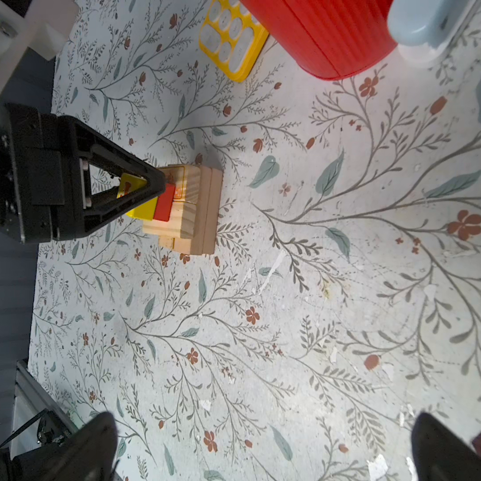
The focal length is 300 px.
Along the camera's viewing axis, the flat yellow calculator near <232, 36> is 266 millimeters out.
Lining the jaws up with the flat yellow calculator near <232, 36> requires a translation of 26 millimeters to the left and 134 millimeters up.
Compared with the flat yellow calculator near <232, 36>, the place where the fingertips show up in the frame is lower.
